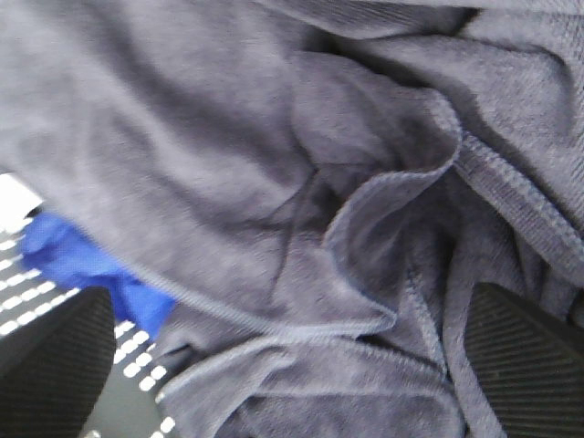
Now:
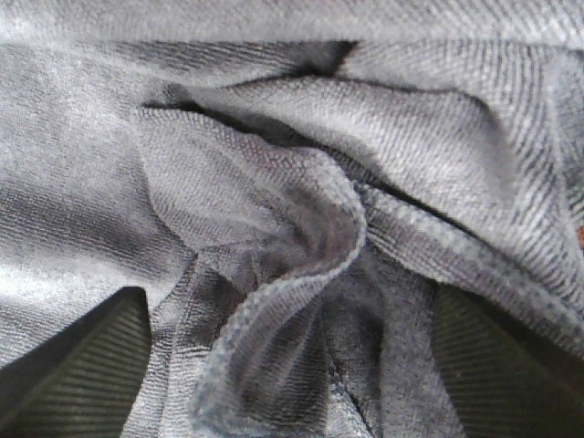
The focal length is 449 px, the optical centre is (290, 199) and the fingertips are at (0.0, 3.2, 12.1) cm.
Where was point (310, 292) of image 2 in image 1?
[407, 196]
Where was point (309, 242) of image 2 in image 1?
[408, 167]
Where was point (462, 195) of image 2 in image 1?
[536, 128]
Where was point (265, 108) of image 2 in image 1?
[398, 55]
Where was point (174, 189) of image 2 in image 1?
[315, 113]
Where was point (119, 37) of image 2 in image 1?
out of view
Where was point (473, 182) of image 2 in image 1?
[546, 119]
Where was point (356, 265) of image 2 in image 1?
[442, 191]
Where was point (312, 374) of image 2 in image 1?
[394, 266]
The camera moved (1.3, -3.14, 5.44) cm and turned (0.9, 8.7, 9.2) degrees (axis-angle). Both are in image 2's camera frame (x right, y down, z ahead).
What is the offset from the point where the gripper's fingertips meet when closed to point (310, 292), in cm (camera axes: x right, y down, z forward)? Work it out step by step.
Same point in image 1: (407, 196)
Lens distortion: small
Without the rotation = (407, 196) rotated by (-0.9, -8.7, -9.2) degrees = (335, 190)
Shift in y = 190 − 292 = -102 px
Pixels from centre = 190 − 199 = -9 px
Depth = (focal length × move down − pixels from centre × move ahead) ÷ shift = (449 × (-3.14) − (-9) × 5.44) ÷ (-102) = (-1409.86 − (-48.96)) ÷ (-102) = -1360.9 ÷ (-102) = 13.3 cm
Right of the camera = (x − centre x) × depth ÷ focal length = (310 − 290) × 13.3 ÷ 449 = 0.6 cm
Down from the camera = (y − centre y) × depth ÷ focal length = (292 − 199) × 13.3 ÷ 449 = 2.8 cm
From the fingertips = (right, down, depth) − fingertips = (0.6, 2.8, 13.3) − (0.0, 3.2, 12.1) = (0.6, -0.4, 1.2) cm
Would the fingertips close on that exact spot? maybe
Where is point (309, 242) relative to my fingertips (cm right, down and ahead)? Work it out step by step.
Same point in image 1: (408, 167)
Lens distortion: small
Without the rotation = (408, 167) rotated by (-0.9, -8.7, -9.2) degrees = (332, 162)
Shift in y = 162 − 242 = -80 px
Pixels from centre = 162 − 199 = -37 px
Depth = (focal length × move down − pixels from centre × move ahead) ÷ shift = (449 × (-3.14) − (-37) × 5.44) ÷ (-80) = (-1409.86 − (-201.28)) ÷ (-80) = -1208.58 ÷ (-80) = 15.1 cm
Right of the camera = (x − centre x) × depth ÷ focal length = (309 − 290) × 15.1 ÷ 449 = 0.6 cm
Down from the camera = (y − centre y) × depth ÷ focal length = (242 − 199) × 15.1 ÷ 449 = 1.4 cm
From the fingertips = (right, down, depth) − fingertips = (0.6, 1.4, 15.1) − (0.0, 3.2, 12.1) = (0.6, -1.8, 3.0) cm
Would the fingertips close on that exact spot? no
